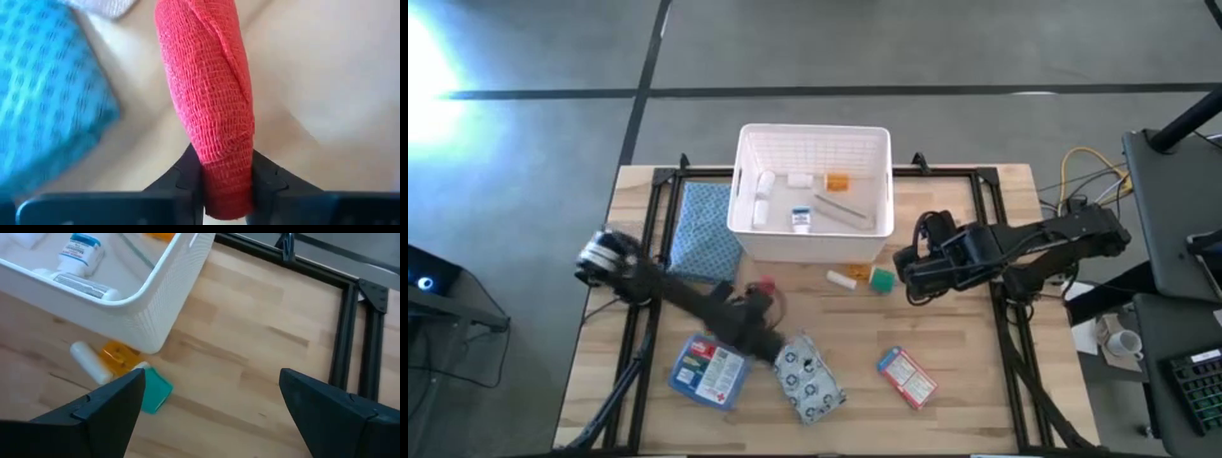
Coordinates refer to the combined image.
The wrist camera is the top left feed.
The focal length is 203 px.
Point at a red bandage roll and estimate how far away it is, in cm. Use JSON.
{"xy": [209, 100], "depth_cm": 7.4}
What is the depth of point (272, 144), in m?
0.151
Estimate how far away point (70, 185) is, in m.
0.232
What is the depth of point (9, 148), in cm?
18.6
